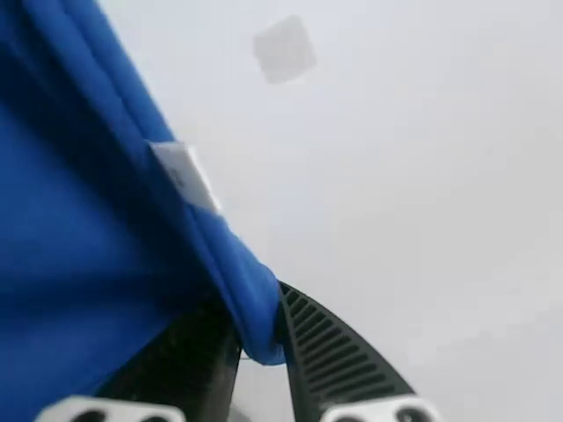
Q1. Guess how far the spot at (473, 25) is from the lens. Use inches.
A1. That's 17.4 inches.

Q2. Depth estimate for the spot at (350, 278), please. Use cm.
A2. I'd estimate 51.7 centimetres.

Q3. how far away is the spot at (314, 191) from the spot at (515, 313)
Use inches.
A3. Around 12.1 inches, point to point.

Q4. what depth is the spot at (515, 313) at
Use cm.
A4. I'd estimate 51.9 centimetres.

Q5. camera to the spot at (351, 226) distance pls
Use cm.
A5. About 49.9 centimetres.

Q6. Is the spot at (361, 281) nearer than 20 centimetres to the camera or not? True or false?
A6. false

